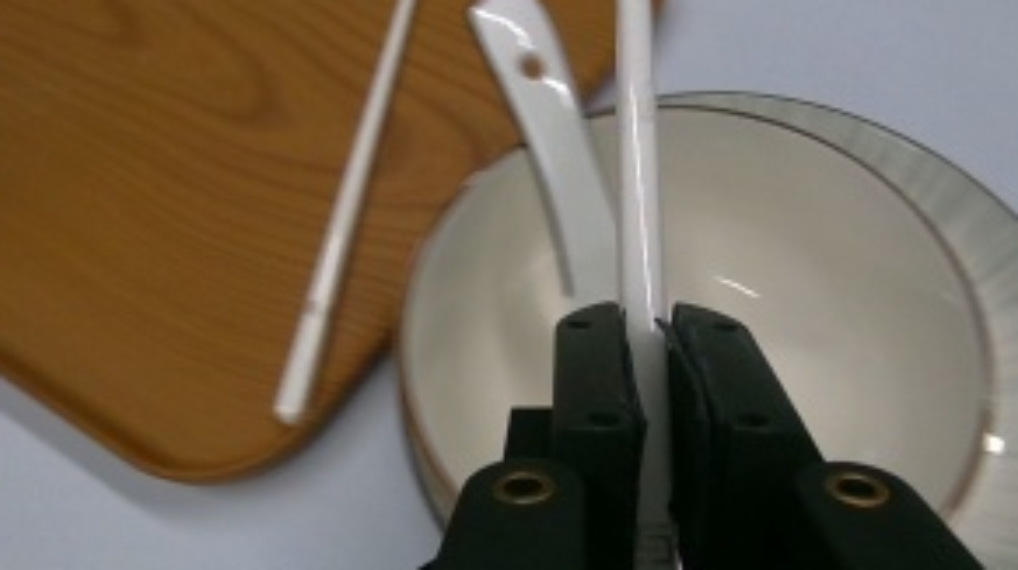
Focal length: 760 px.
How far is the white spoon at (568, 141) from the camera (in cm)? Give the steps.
Physical size ≈ 1.4 cm
Edge pixels: (531, 155), (590, 134)
Size in the image = √((590 - 531)² + (155 - 134)²) = 63 px
Distance = focal length × physical size / size in the image = 760 × 1.4 / 63 = 16.9 cm
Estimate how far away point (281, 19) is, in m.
0.293
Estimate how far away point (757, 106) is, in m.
0.238
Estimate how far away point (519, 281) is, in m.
0.173
